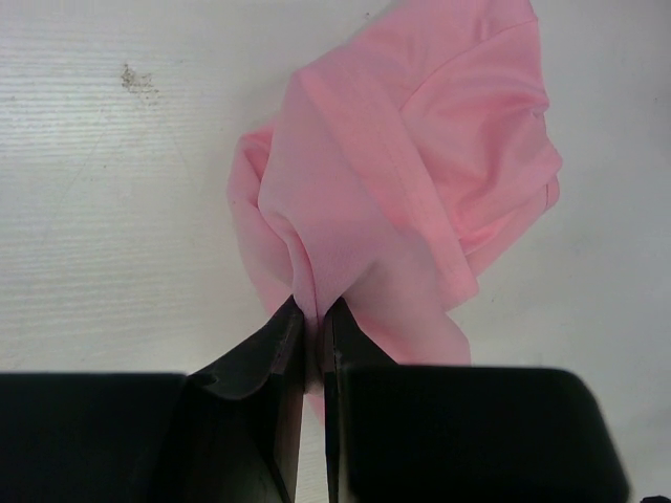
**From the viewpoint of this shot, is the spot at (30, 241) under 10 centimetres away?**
No

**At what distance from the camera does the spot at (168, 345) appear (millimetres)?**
236 millimetres

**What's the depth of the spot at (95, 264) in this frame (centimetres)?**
21.9 centimetres

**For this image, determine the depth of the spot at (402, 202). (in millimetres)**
232 millimetres

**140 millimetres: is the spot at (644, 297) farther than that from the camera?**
Yes

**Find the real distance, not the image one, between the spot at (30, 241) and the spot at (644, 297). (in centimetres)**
45.3 centimetres

